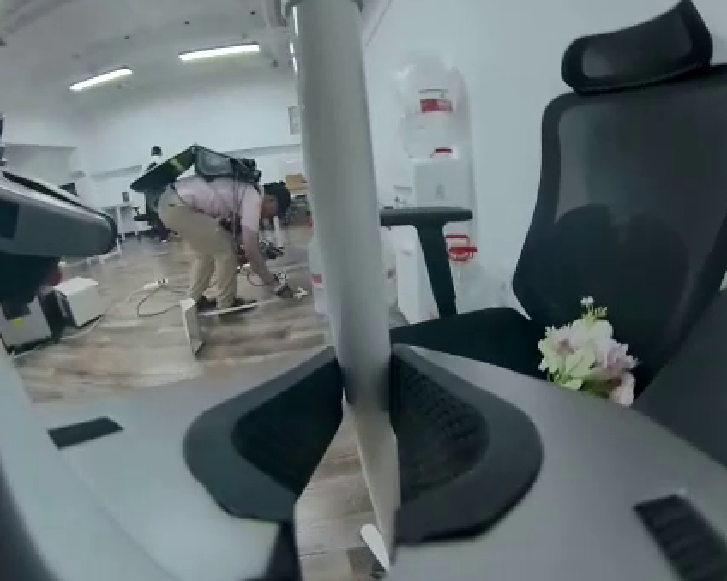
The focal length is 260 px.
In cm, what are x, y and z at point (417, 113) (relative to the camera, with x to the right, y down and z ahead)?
(23.8, -75.5, 93.7)

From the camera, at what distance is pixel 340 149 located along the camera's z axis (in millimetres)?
64

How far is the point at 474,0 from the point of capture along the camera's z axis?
571mm

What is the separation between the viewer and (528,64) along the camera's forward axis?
52.9 centimetres

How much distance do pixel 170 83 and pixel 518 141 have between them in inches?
226.80

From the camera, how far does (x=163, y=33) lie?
2.08 meters

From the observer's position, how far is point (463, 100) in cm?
89.6

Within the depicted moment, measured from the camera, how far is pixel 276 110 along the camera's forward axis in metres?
3.94

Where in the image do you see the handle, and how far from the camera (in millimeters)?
[331, 136], 62 millimeters

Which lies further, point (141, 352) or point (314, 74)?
point (141, 352)

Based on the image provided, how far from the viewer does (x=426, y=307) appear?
123.3cm

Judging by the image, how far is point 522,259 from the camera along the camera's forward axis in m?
0.61

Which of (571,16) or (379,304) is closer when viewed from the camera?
(379,304)

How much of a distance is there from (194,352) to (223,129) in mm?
4428

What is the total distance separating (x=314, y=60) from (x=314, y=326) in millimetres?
1522

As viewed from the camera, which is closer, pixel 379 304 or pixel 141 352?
pixel 379 304

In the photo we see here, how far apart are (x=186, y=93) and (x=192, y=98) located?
0.595ft

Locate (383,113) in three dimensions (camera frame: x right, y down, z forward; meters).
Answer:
(0.171, -1.528, 1.914)
